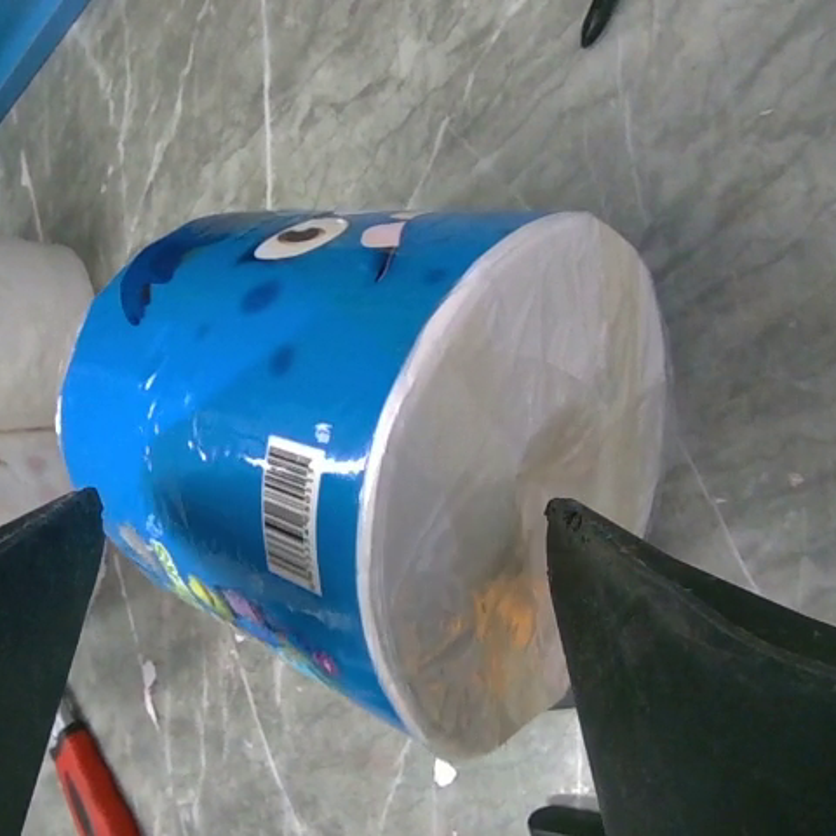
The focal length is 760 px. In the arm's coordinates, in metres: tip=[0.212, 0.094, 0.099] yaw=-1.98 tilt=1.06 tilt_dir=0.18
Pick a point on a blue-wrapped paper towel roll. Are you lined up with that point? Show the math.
Blue-wrapped paper towel roll: pixel (363, 378)
Going straight down, the gripper lands at: (319, 509)
Error right in the image ≈ 0.026 m
Error up in the image ≈ 0.026 m
Image right, in the arm's axes = (cos(yaw), sin(yaw)) = (cos(-1.98), sin(-1.98)) = (-0.398, -0.917)
Image up, in the arm's axes = (-sin(yaw), cos(yaw)) = (0.917, -0.398)
Move = error right × image right + error up × image up = 0.026 × (-0.398, -0.917) + 0.026 × (0.917, -0.398) = (0.013, -0.034) m
Target = tip + move = (0.212, 0.094) + (0.013, -0.034) = (0.225, 0.060) m
Distance to move = √(0.013² + (-0.034)²) = 0.036 m
Lined up (within 0.02 m)? 0.036 ≥ 0.02, so no
